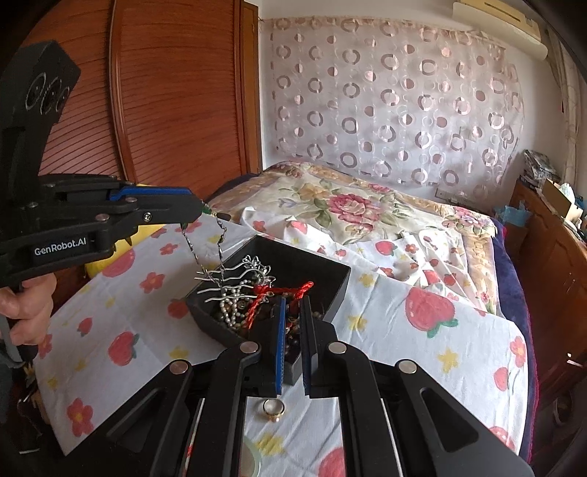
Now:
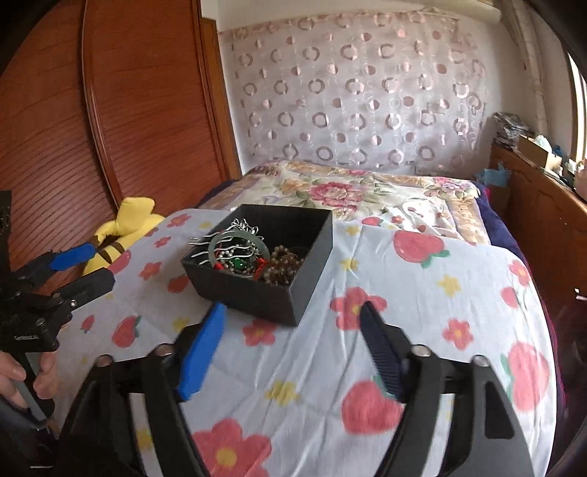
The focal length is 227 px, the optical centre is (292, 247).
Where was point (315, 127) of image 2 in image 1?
[343, 131]
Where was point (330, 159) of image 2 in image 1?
[353, 166]
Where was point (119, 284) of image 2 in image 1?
[120, 290]
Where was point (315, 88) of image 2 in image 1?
[350, 92]
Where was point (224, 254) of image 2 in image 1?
[230, 292]
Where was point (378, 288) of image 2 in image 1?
[379, 353]
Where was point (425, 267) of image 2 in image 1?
[430, 336]
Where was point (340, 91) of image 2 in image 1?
[374, 99]
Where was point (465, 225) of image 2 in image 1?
[477, 266]
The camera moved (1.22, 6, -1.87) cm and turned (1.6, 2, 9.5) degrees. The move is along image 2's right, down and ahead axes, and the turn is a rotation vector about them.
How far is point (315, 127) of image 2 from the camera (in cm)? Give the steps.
Same point in image 1: (343, 131)
Lens distortion: too large to triangulate
Depth by eye: about 181.4 cm
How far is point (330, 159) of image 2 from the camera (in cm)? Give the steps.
Same point in image 1: (353, 166)
Lens distortion: too large to triangulate
Depth by eye: about 195.3 cm
